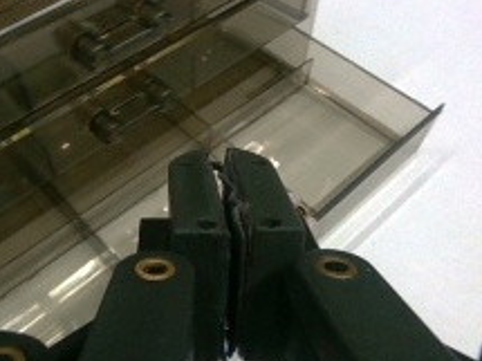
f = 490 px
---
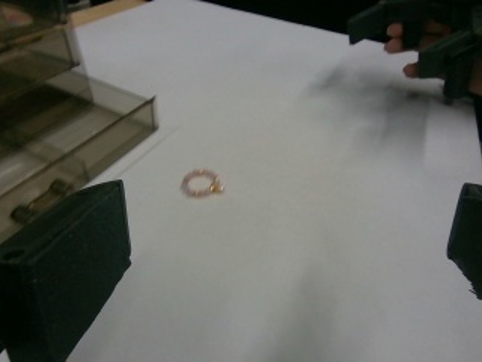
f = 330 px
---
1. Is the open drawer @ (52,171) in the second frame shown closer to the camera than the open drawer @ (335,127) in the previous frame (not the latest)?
Yes
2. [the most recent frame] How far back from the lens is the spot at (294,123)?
30.8 centimeters
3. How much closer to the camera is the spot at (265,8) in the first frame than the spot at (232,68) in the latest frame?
17.0 centimeters
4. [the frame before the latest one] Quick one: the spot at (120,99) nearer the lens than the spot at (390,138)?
Yes
